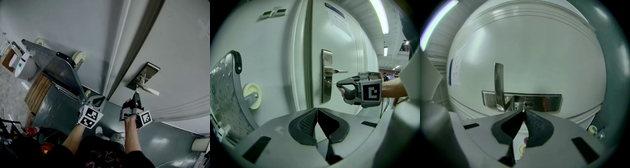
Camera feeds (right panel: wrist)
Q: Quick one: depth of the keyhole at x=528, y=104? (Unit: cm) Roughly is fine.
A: 17 cm.
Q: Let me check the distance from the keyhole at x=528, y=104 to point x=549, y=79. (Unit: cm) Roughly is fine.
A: 12 cm.
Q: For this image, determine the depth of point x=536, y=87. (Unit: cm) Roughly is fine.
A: 17 cm.
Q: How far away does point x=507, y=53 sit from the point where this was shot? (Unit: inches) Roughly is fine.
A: 6 in.
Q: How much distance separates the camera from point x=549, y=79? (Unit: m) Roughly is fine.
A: 0.17 m.
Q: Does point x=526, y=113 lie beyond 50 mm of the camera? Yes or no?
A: Yes.
